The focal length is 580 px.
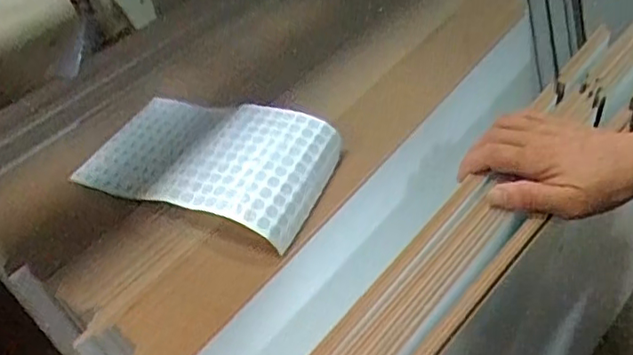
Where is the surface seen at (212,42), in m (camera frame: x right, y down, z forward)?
(-0.138, -0.180, 0.769)

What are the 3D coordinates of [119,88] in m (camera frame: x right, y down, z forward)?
(-0.262, -0.119, 0.774)

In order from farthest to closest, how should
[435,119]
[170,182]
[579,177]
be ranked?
[435,119]
[170,182]
[579,177]

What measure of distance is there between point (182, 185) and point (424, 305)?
212 millimetres

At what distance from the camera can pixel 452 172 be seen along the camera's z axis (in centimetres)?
62.7

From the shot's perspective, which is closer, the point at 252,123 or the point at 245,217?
the point at 245,217

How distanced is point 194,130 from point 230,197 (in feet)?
0.387

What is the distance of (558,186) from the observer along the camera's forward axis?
1.382ft

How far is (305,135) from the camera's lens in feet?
1.593

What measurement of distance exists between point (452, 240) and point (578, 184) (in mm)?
98

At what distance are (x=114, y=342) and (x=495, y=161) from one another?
0.308 metres

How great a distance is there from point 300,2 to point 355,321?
351 millimetres

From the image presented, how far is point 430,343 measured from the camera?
1.202 feet

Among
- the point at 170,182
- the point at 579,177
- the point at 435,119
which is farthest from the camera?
the point at 435,119

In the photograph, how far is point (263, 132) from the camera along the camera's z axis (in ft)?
1.605

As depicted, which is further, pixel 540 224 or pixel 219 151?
pixel 219 151

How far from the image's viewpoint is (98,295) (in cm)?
42.0

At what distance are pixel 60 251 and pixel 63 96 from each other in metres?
0.263

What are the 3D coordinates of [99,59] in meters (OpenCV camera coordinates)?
(-0.274, -0.150, 0.732)

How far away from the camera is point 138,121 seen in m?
0.559

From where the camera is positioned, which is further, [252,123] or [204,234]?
[252,123]

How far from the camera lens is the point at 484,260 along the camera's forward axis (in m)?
0.411

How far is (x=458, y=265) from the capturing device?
0.406 m
